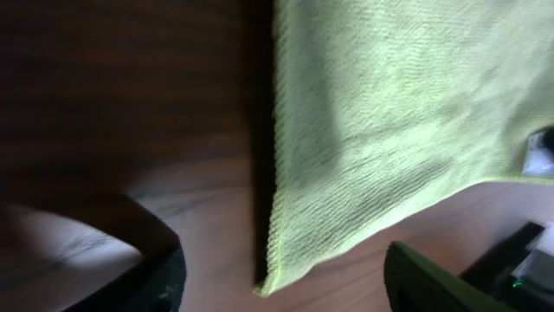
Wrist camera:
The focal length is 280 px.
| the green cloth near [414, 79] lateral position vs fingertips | 64 mm to the right |
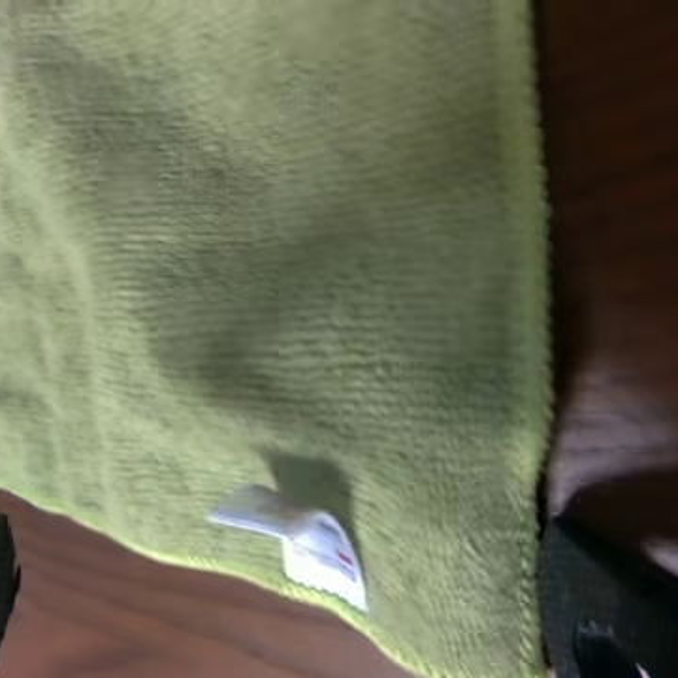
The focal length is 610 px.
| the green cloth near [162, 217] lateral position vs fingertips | 24 mm to the left |
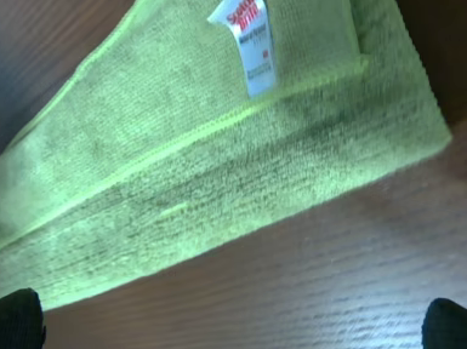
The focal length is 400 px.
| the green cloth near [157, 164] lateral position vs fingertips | 37 mm to the left |
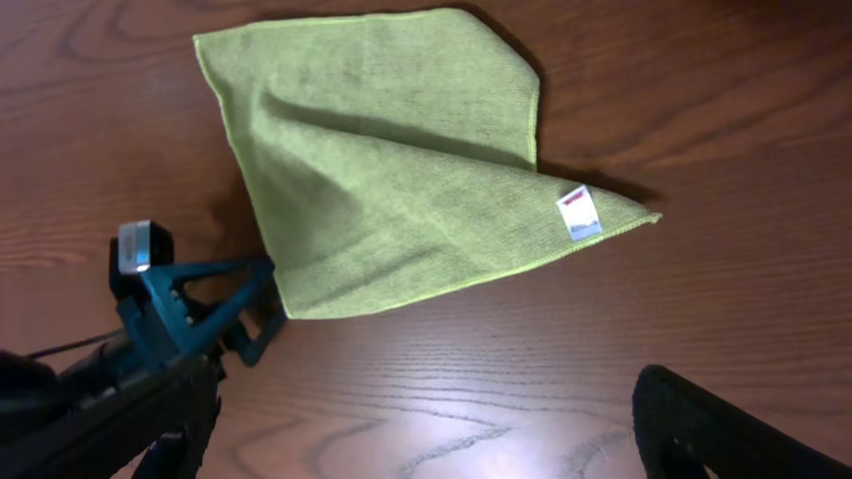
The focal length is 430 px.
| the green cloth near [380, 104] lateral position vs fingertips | 37 mm to the left |
